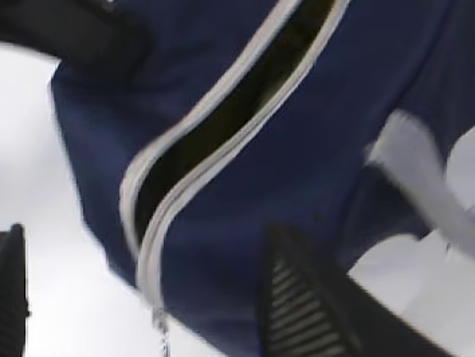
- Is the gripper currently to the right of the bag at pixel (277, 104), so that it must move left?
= no
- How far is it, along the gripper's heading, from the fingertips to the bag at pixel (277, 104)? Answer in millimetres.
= 104
